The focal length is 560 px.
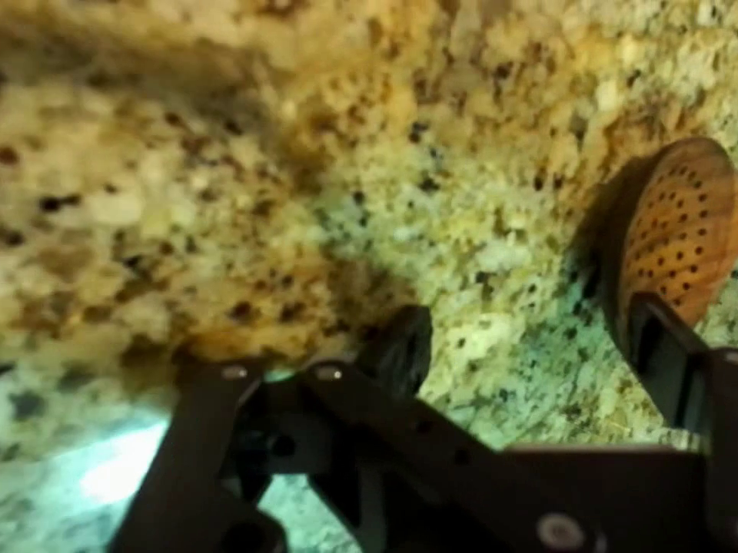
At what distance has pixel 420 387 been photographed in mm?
158

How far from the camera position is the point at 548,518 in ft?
0.219

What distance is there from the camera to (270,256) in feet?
0.419

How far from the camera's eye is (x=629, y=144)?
182 mm

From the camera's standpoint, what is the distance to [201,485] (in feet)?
0.255

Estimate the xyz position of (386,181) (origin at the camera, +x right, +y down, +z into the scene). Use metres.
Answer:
(0.004, -0.023, 0.137)

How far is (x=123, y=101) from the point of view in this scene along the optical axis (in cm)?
10.5

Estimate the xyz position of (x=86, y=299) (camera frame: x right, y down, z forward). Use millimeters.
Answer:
(-53, 4, 112)

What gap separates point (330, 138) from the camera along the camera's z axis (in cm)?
12.7

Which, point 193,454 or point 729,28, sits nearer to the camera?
point 193,454

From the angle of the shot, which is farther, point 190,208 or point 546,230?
point 546,230

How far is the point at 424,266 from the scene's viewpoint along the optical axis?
0.152 m

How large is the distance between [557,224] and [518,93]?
0.046 metres

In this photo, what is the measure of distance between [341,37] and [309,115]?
18 mm

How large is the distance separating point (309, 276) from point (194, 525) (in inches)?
2.82

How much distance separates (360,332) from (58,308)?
0.220 ft

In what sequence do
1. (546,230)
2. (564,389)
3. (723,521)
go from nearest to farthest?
1. (723,521)
2. (546,230)
3. (564,389)
